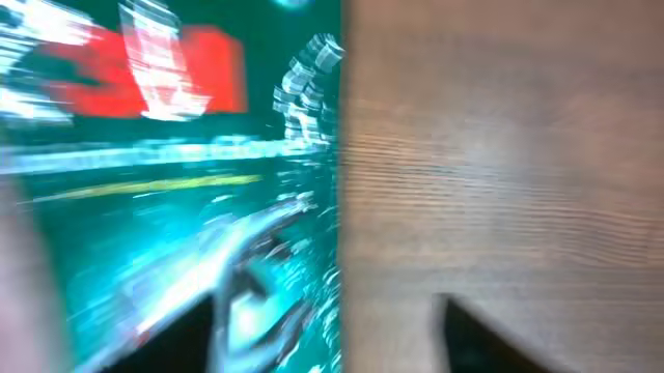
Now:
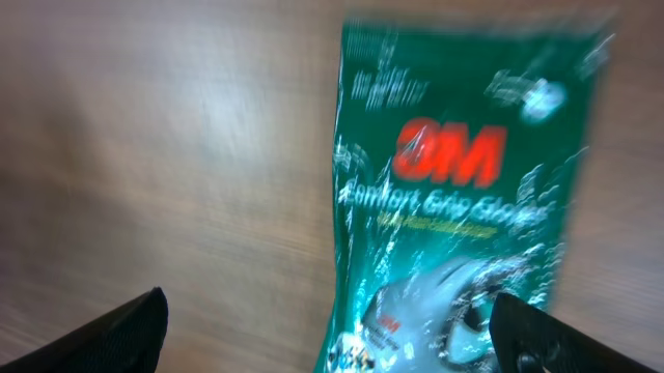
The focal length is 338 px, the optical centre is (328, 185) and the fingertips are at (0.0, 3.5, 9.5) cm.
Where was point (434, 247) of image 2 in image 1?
[176, 212]
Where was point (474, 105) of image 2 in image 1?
out of view
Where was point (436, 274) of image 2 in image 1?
[192, 245]
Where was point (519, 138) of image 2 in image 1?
[264, 26]
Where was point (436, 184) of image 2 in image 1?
[146, 121]
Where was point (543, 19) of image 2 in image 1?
out of view
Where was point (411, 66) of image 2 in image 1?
out of view
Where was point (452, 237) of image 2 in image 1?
[198, 195]
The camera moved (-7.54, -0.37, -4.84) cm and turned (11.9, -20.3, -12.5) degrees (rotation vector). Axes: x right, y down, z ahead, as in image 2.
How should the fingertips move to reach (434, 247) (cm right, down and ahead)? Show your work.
In image 1: (176, 212)
Lens distortion: small
With the camera's turn undone = (176, 212) rotated by (-11.9, 20.3, 12.5) degrees = (293, 260)
Parallax in x = 293 - 434 = -141 px
Pixels from centre = 293 - 328 = -35 px
Depth = (focal length · move right - pixels from centre · move ahead) / parallax = (338 · (-7.54) - (-35) · (-4.84)) / (-141) = (-2548.52 - 169.4) / (-141) = -2717.92 / (-141) = 19.3 cm
Right of the camera = (x - centre x) · depth / focal length = (434 - 328) · 19.3 / 338 = 6.1 cm
Down from the camera = (y - centre y) · depth / focal length = (247 - 185) · 19.3 / 338 = 3.5 cm
From the fingertips = (right, down, depth) - fingertips = (6.1, 3.5, 19.3) - (0.0, 3.5, 9.5) = (6.1, 0.0, 9.8) cm
Would the fingertips close on that exact spot? no
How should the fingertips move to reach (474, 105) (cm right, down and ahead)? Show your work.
In image 1: out of view, so can't triangulate
Depth by eye ≈ 18.8 cm
Right of the camera = (x - centre x) · depth / focal length = (474 - 328) · 18.8 / 338 = 8.1 cm
Down from the camera = (y - centre y) · depth / focal length = (105 - 185) · 18.8 / 338 = -4.4 cm
From the fingertips = (right, down, depth) - fingertips = (8.1, -4.4, 18.8) - (0.0, 3.5, 9.5) = (8.1, -7.9, 9.3) cm
Would the fingertips close on that exact spot? no
